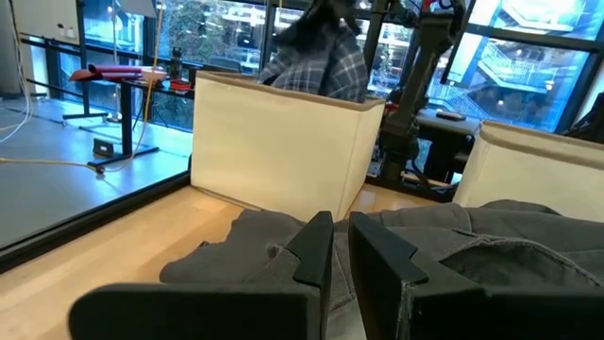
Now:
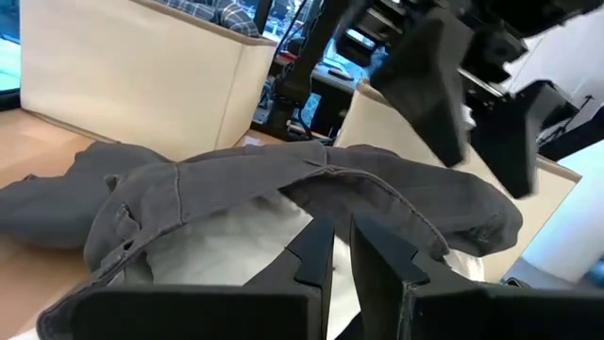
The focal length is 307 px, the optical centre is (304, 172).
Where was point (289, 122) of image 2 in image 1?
[403, 172]
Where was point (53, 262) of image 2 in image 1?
hidden
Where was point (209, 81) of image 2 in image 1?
[332, 148]
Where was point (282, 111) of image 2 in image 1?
[395, 163]
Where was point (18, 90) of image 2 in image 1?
[189, 171]
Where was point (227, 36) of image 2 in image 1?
[346, 107]
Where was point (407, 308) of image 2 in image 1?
on the gripper
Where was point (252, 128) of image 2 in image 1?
[367, 182]
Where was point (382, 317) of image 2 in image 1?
on the gripper
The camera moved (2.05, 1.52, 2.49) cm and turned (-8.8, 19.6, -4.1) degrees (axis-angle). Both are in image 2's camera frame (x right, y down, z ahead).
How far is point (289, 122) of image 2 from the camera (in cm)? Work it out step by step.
Match in image 1: (403, 172)
Lens distortion: small
With the camera's turn undone = (403, 172) rotated by (8.8, -19.6, 4.1) degrees = (297, 128)
Parallax in x = 297 − 289 = 8 px, too small to triangulate
Depth by eye ≈ 77.7 cm
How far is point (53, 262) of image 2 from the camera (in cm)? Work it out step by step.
Match in image 1: hidden, so can't triangulate
Depth by eye ≈ 24.9 cm
